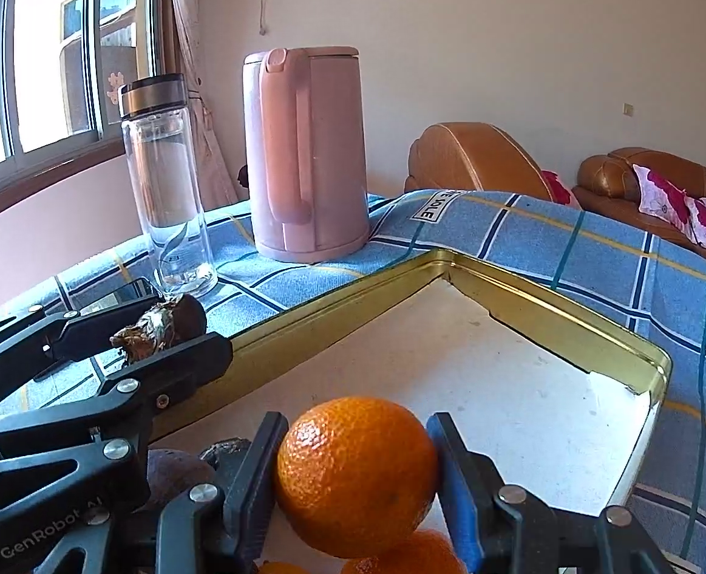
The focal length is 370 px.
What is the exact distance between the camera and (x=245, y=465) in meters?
0.084

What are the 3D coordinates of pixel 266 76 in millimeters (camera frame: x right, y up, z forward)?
(-68, 169, 257)

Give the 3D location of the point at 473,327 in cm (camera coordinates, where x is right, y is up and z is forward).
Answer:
(8.9, -2.9, 26.4)

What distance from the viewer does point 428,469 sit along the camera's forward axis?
87 millimetres

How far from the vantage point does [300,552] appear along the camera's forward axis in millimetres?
128

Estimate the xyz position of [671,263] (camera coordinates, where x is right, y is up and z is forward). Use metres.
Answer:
(0.302, 0.032, 0.259)

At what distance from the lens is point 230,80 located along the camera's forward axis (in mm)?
2131

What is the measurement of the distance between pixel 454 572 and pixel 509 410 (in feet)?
0.407

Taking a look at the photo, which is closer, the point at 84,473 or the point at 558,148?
the point at 84,473

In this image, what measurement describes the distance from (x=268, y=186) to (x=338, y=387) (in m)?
0.183

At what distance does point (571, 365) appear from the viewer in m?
0.224

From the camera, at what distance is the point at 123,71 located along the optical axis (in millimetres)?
1499

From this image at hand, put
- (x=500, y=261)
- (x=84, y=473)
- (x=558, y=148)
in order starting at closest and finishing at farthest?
(x=84, y=473), (x=500, y=261), (x=558, y=148)

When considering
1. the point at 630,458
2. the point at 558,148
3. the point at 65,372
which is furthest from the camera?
the point at 558,148

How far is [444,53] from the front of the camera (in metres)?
1.974

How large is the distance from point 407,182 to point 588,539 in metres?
2.163

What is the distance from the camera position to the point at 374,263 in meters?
0.375

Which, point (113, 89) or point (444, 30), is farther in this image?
point (444, 30)

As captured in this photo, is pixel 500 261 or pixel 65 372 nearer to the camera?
pixel 65 372

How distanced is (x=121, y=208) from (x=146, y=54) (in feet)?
3.432

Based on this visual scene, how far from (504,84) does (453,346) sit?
7.937ft

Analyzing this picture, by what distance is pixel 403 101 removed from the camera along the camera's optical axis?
2.162m

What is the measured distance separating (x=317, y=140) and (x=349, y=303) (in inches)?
7.00
